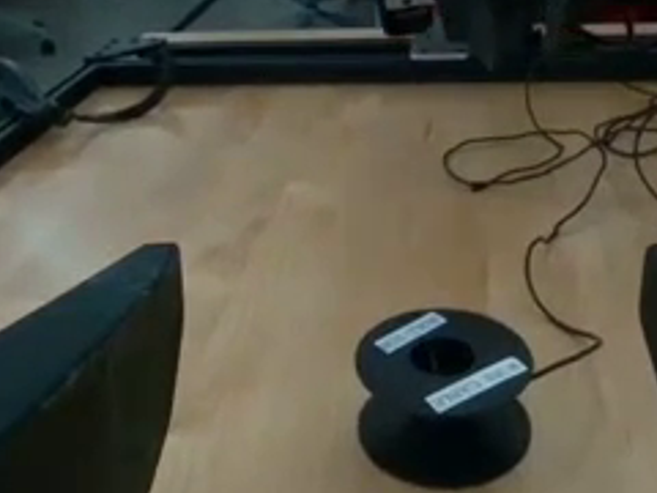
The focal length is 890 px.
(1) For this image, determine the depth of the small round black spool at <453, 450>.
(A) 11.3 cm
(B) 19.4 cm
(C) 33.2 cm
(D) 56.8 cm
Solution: C
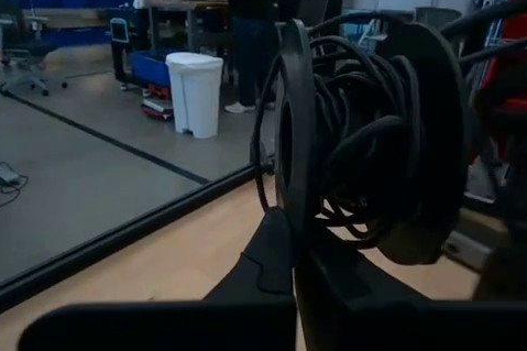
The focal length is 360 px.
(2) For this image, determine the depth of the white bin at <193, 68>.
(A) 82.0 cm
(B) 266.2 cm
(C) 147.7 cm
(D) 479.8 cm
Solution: B
